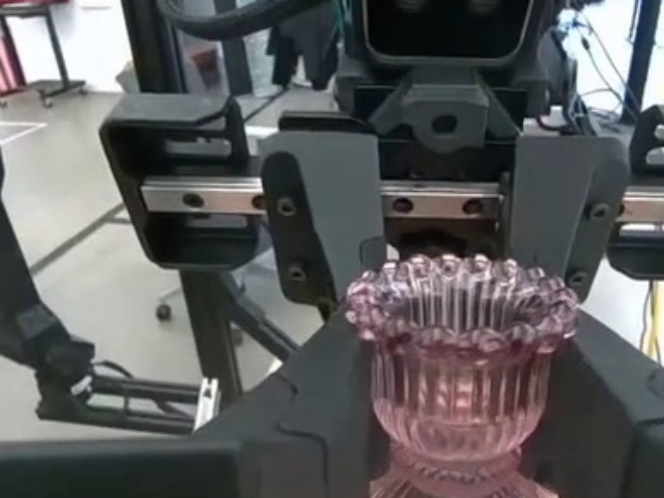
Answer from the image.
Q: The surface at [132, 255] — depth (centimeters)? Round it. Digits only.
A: 287
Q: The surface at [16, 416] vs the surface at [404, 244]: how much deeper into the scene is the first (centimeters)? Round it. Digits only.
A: 181
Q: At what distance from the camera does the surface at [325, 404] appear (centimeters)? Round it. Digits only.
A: 7
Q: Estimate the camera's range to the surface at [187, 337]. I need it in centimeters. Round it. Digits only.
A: 226
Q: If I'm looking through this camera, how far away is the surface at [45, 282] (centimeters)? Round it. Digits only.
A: 270
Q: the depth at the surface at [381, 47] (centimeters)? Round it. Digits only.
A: 16
